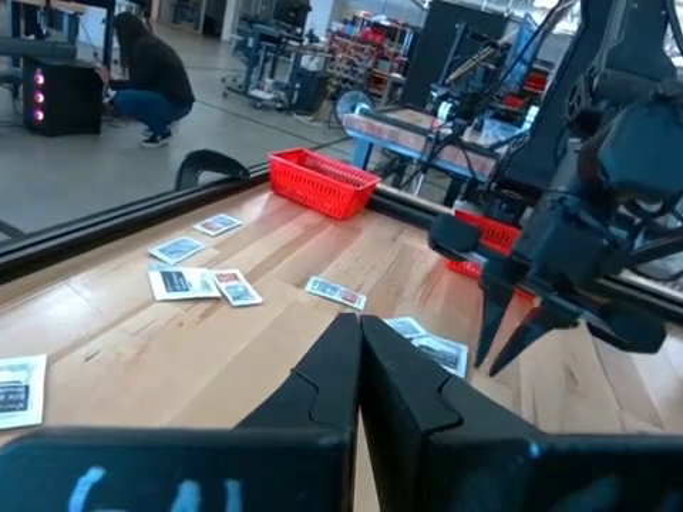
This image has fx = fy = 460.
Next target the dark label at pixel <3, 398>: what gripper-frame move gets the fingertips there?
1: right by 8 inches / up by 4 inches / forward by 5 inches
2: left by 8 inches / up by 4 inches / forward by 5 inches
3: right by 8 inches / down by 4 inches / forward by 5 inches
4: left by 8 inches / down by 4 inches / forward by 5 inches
4
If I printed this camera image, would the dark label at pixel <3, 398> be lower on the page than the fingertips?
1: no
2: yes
2
